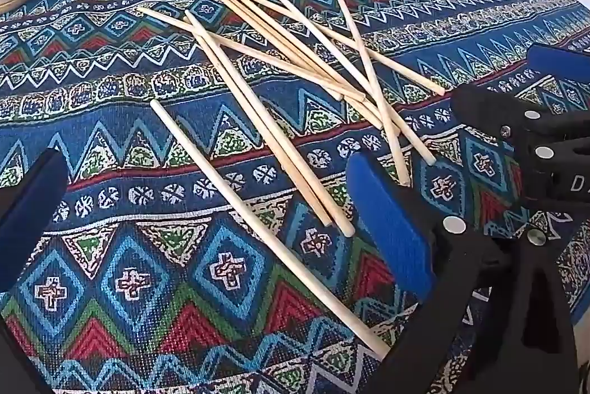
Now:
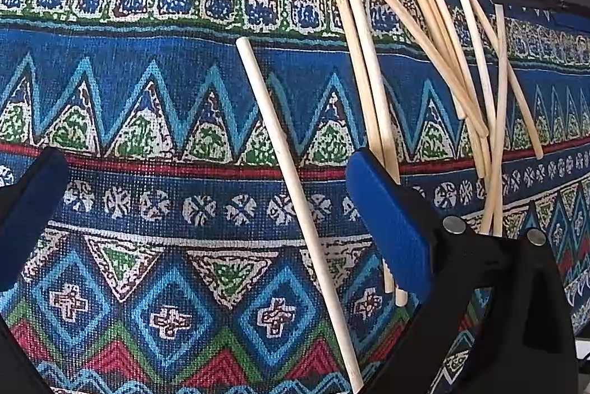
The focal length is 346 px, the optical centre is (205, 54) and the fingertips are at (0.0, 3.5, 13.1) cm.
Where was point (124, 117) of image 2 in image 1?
[84, 155]
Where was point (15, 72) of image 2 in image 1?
[10, 151]
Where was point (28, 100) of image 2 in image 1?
[20, 164]
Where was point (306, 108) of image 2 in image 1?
[206, 127]
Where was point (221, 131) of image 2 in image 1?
[148, 150]
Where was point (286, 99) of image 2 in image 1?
[190, 126]
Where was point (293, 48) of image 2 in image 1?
[190, 99]
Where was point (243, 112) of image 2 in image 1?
[162, 138]
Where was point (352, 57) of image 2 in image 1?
[233, 92]
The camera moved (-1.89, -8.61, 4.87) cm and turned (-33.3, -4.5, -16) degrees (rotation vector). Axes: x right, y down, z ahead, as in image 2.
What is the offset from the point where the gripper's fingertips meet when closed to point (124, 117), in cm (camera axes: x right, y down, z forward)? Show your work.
In image 1: (84, 155)
Lens distortion: significant, but it mostly cancels in the depth
Corrected for the turn = (84, 155) rotated by (33.3, 4.5, 16) degrees = (117, -84)
Shift in y = -84 - 117 = -201 px
Pixels from centre = -84 - 54 = -138 px
Depth = (focal length * move down - pixels from centre * move ahead) / shift = (346 * (-8.61) - (-138) * 4.87) / (-201) = (-2979.06 - (-672.06)) / (-201) = -2307 / (-201) = 11.5 cm
Right of the camera = (x - centre x) * depth / focal length = (124 - 205) * 11.5 / 346 = -2.7 cm
Down from the camera = (y - centre y) * depth / focal length = (117 - 54) * 11.5 / 346 = 2.1 cm
From the fingertips = (right, down, depth) - fingertips = (-2.7, 2.1, 11.5) - (0.0, 3.5, 13.1) = (-2.7, -1.4, -1.6) cm
Between the fingers? maybe
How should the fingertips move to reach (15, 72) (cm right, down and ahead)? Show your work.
In image 1: (10, 151)
Lens distortion: significant, but it mostly cancels in the depth
Corrected for the turn = (10, 151) rotated by (33.3, 4.5, 16) degrees = (45, -109)
Shift in y = -109 - 72 = -181 px
Pixels from centre = -109 - 54 = -163 px
Depth = (focal length * move down - pixels from centre * move ahead) / shift = (346 * (-8.61) - (-163) * 4.87) / (-181) = (-2979.06 - (-793.81)) / (-181) = -2185.25 / (-181) = 12.1 cm
Right of the camera ≈ -7.4 cm
Down from the camera ≈ 0.7 cm
From the fingertips = (right, down, depth) - fingertips = (-7.4, 0.7, 12.1) - (0.0, 3.5, 13.1) = (-7.4, -2.8, -1.0) cm
Between the fingers? no
